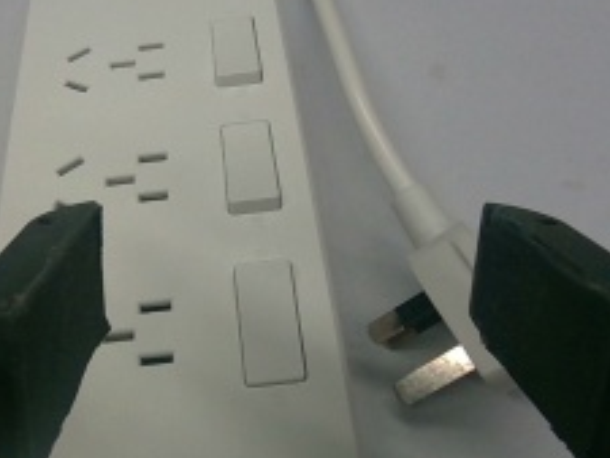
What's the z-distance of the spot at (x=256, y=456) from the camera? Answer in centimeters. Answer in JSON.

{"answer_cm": 12.4}

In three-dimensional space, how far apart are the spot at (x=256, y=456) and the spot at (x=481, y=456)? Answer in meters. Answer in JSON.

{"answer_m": 0.058}

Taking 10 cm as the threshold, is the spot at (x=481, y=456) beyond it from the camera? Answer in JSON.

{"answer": true}

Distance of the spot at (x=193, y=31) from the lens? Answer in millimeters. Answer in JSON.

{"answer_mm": 185}

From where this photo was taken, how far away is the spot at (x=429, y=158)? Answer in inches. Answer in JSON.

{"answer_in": 7.6}

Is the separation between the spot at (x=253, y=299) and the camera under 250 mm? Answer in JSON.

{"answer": true}

